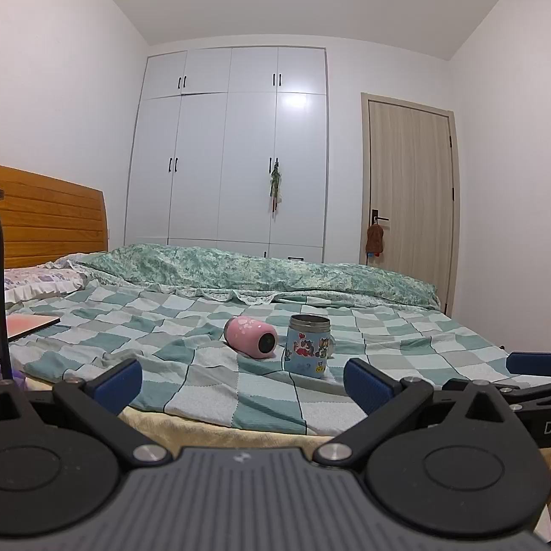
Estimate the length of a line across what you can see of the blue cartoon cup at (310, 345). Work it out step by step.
Real size ≈ 8.4 cm
Edges: (286, 342), (330, 348)
Apparent size = sqrt((330 - 286)^2 + (348 - 342)^2) = 44 px
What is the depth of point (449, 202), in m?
2.253
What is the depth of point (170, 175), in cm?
257.3
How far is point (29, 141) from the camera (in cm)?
138.9
